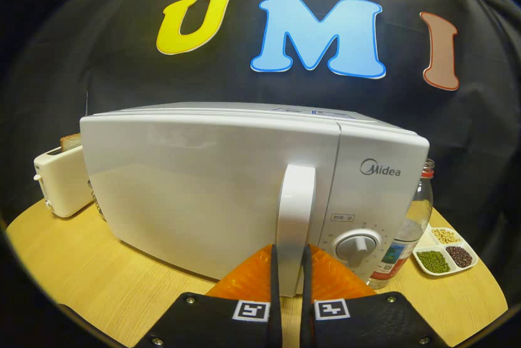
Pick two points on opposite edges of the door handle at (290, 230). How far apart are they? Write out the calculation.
Actual size ≈ 2.0 cm
Edge pixels: (277, 228), (308, 233)
Size in pixels = √((308 − 277)² + (233 − 228)²) = 31 px
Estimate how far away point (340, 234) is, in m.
0.150
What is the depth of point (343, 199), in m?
0.136
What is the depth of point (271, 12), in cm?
41.1
